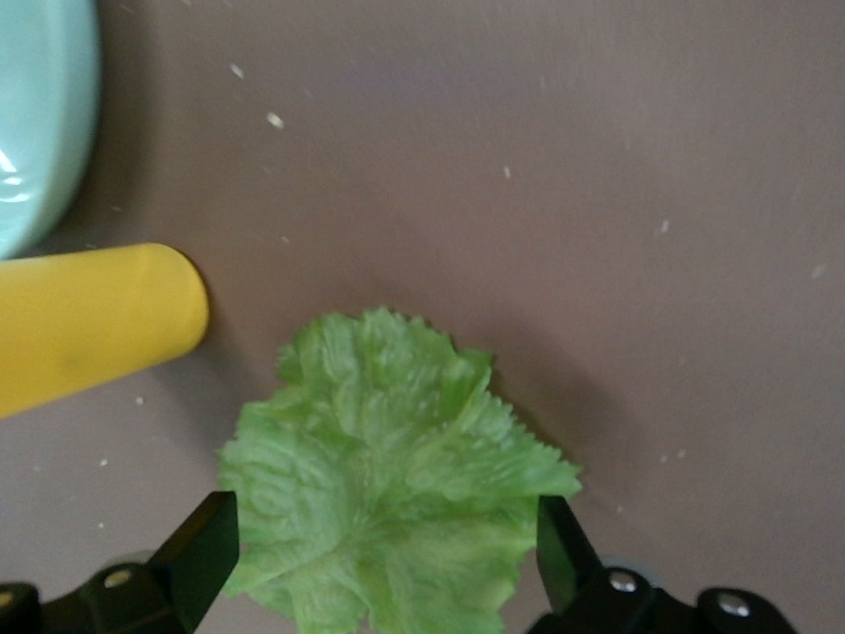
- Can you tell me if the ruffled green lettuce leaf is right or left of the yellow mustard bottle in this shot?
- Right
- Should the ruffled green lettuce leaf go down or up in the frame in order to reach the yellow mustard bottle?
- Up
